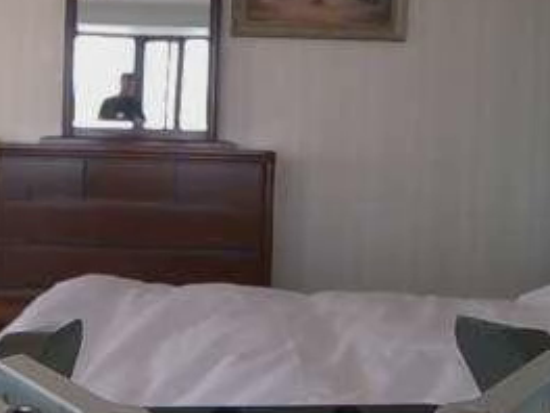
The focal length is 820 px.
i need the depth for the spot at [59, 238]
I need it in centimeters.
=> approx. 311.5cm
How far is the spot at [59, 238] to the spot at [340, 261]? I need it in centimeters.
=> approx. 124.9cm
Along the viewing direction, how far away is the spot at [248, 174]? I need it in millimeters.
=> approx. 3166mm
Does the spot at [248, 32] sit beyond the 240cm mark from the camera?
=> yes
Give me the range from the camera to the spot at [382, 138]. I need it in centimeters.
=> approx. 364.9cm
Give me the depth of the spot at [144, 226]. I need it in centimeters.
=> approx. 313.9cm
